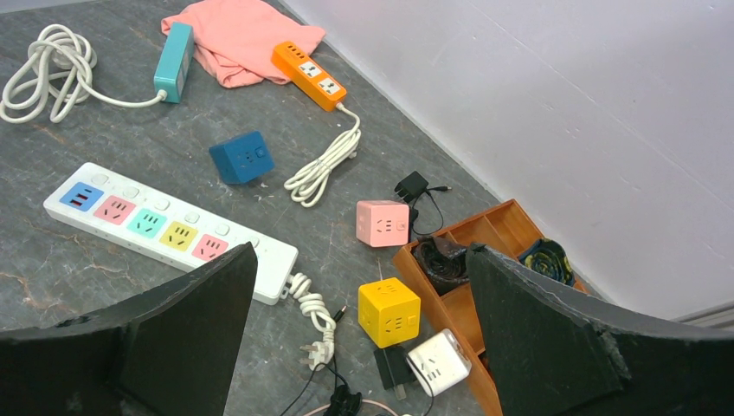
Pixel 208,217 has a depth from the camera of 49.1 centimetres.
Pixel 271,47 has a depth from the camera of 73.6 centimetres.
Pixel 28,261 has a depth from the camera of 42.7 centimetres.
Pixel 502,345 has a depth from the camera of 11.4 centimetres.
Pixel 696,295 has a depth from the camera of 59.8 centimetres.
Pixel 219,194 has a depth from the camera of 54.9 centimetres.
